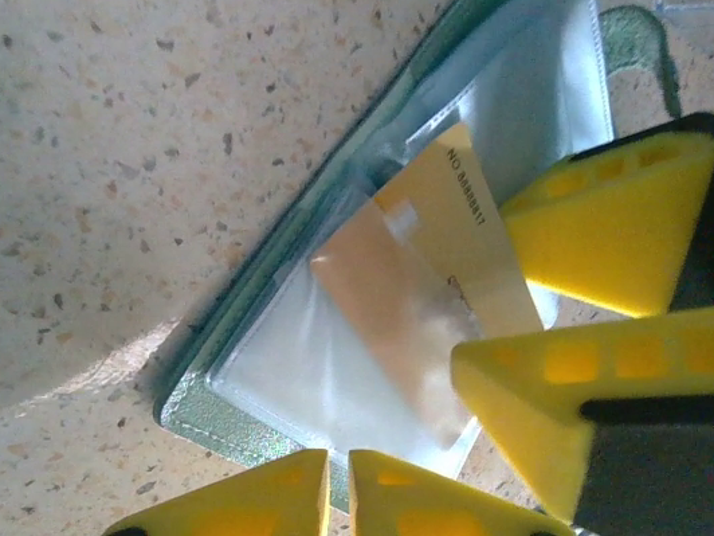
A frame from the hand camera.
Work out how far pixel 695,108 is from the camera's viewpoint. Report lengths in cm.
23.9 cm

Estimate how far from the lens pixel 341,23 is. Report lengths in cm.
11.8 cm

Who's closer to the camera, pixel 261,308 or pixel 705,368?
pixel 705,368

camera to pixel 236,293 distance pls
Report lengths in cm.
11.9 cm

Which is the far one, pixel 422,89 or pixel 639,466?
pixel 422,89

